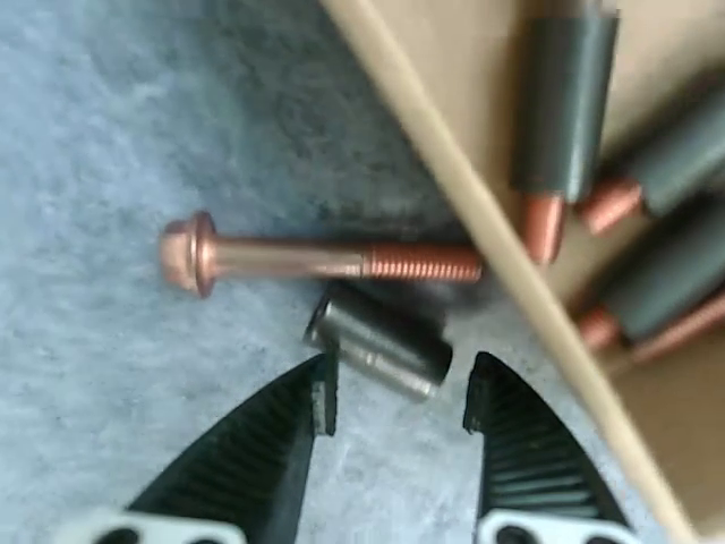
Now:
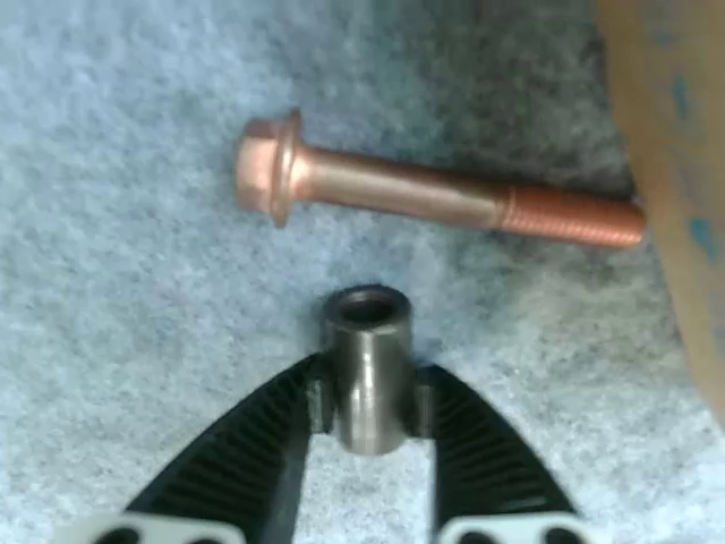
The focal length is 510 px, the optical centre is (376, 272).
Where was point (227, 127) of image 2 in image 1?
[158, 230]
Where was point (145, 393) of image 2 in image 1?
[121, 458]
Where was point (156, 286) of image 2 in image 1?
[119, 361]
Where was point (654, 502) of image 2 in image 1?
hidden
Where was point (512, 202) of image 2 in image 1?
[374, 256]
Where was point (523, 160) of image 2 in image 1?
[383, 224]
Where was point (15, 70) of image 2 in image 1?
out of view
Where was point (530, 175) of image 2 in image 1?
[391, 234]
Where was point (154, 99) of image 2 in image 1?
[101, 217]
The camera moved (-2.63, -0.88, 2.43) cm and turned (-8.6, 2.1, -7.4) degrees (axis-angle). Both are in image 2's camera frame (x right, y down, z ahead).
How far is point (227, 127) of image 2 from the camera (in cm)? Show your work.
Match in image 1: (158, 230)
Lens distortion: small
With the camera's turn undone = (158, 230) rotated by (8.6, -2.1, 7.4) degrees = (142, 120)
Parallax in x = 142 - 227 = -85 px
Pixels from centre = 142 - 376 = -234 px
Depth = (focal length · move right - pixels from centre · move ahead) / parallax = (510 · (-2.63) - (-234) · 2.43) / (-85) = (-1341.3 - (-568.62)) / (-85) = -772.68 / (-85) = 9.1 cm
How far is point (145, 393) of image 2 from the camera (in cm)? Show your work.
Match in image 1: (121, 458)
Lens distortion: small
With the camera's turn undone = (121, 458) rotated by (8.6, -2.1, 7.4) degrees = (91, 344)
Parallax in x = 91 - 145 = -54 px
Pixels from centre = 91 - 376 = -285 px
Depth = (focal length · move right - pixels from centre · move ahead) / parallax = (510 · (-2.63) - (-285) · 2.43) / (-54) = (-1341.3 - (-692.55)) / (-54) = -648.75 / (-54) = 12.0 cm
